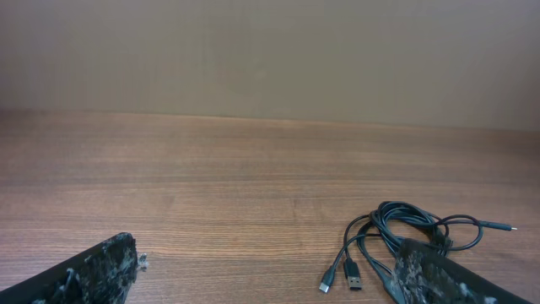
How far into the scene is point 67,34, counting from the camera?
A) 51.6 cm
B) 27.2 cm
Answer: A
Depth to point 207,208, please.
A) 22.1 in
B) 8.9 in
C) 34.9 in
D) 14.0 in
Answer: D
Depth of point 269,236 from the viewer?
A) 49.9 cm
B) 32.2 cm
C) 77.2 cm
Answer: B
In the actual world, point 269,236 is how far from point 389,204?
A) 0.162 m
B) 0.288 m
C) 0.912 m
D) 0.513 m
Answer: A
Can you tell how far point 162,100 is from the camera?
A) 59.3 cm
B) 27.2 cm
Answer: A
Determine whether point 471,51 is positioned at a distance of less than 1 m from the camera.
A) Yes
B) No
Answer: A
